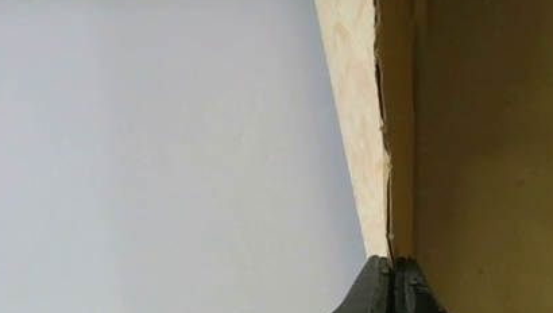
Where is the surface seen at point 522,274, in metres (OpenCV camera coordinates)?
(0.080, 0.038, 0.177)

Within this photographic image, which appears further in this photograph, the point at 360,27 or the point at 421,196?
the point at 360,27

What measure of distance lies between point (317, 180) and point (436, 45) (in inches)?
23.33

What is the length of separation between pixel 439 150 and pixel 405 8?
1.66 inches

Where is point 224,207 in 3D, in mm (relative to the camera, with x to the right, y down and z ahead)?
(-59, 62, 733)

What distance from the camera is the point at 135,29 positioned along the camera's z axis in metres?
0.796

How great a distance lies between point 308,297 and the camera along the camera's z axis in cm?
70.2

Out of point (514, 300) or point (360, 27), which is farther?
point (360, 27)

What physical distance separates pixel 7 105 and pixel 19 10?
12.4 centimetres

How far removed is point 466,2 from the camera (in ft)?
0.489

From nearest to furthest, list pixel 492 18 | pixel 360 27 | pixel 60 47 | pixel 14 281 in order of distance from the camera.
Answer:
pixel 492 18 < pixel 360 27 < pixel 14 281 < pixel 60 47

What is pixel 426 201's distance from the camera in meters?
0.168

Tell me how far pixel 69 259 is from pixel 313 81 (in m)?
0.362

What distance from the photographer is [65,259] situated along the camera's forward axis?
711mm

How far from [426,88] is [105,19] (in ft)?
2.308

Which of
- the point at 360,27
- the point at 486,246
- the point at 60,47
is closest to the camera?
the point at 486,246

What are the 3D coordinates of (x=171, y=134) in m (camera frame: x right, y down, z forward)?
(-0.123, -0.026, 0.757)

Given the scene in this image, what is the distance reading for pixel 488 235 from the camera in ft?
0.567

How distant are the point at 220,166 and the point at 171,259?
12.6 centimetres

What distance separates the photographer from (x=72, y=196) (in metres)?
0.733

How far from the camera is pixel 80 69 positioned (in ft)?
2.555

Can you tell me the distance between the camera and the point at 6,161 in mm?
744

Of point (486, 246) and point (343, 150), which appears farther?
point (343, 150)
